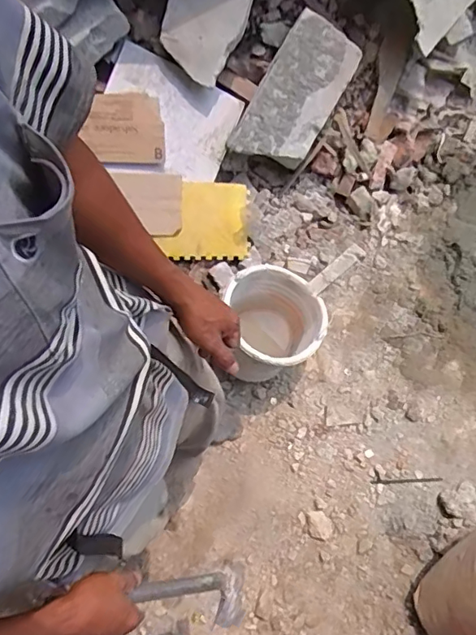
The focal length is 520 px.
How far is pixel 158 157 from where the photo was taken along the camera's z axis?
1450 mm

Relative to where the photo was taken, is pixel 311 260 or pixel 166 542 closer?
pixel 166 542

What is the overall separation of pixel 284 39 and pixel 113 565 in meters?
1.338

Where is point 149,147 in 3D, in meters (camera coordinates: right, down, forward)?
(-0.239, -0.457, 1.448)

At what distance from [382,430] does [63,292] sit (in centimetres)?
114.8

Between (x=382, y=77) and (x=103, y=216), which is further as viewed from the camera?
(x=382, y=77)

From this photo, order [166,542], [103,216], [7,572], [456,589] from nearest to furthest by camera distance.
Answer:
[7,572] → [103,216] → [456,589] → [166,542]

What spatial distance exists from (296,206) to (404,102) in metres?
0.423

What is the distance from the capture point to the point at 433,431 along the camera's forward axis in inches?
52.44

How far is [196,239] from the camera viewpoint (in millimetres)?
1456

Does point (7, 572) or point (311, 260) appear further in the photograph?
point (311, 260)

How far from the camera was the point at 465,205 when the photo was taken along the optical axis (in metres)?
1.593

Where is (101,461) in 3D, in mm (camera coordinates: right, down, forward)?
(-112, 120, 430)

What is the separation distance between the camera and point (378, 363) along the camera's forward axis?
140.1 centimetres

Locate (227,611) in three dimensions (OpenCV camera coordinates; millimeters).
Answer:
(-14, 401, 692)

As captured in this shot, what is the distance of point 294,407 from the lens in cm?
131.4

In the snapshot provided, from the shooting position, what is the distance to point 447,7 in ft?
4.471

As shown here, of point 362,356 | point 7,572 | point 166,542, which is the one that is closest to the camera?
point 7,572

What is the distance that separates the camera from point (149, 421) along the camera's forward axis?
56.4cm

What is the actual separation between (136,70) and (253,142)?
37.4cm

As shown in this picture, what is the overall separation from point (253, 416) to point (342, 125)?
86.6cm

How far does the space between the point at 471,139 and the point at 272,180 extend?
2.046 feet

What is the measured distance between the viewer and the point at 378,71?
151.6 cm
